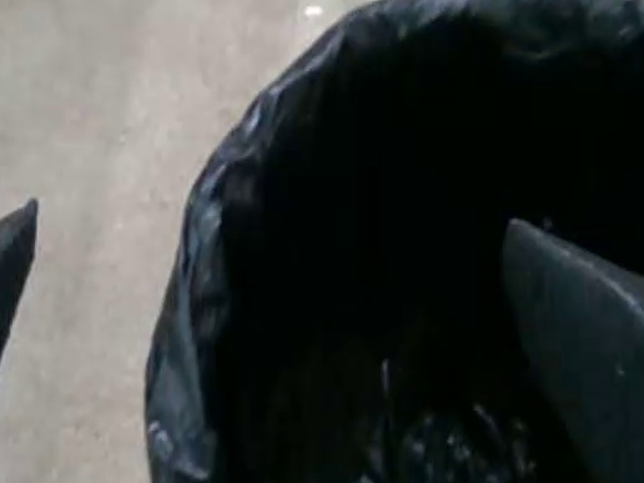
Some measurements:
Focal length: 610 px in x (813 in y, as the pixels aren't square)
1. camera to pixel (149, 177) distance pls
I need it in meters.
Around 0.495 m
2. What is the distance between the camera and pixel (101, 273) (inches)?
Around 17.9 in
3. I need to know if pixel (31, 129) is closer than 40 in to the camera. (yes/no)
Yes
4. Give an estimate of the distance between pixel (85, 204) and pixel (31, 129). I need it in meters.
Around 0.075 m
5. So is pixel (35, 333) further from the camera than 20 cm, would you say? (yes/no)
Yes
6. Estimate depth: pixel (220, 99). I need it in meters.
Around 0.537 m
